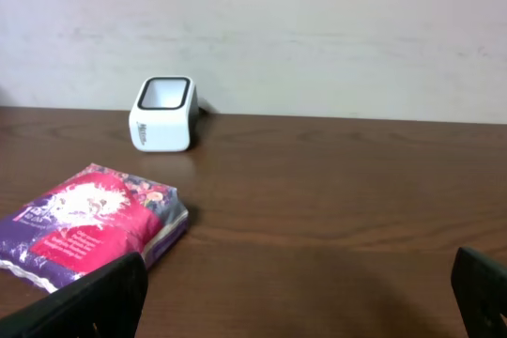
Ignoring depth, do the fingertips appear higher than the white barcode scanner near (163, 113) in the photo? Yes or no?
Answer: No.
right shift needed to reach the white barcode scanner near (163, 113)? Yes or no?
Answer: no
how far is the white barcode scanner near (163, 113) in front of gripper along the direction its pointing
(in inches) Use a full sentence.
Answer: The approach depth from the fingertips to the white barcode scanner near (163, 113) is about 14.6 inches.
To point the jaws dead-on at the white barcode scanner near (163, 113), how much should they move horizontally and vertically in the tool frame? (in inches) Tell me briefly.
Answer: Shift 7.7 inches to the left and 1.7 inches down.
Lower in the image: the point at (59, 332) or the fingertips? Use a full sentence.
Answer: The point at (59, 332) is lower in the image.
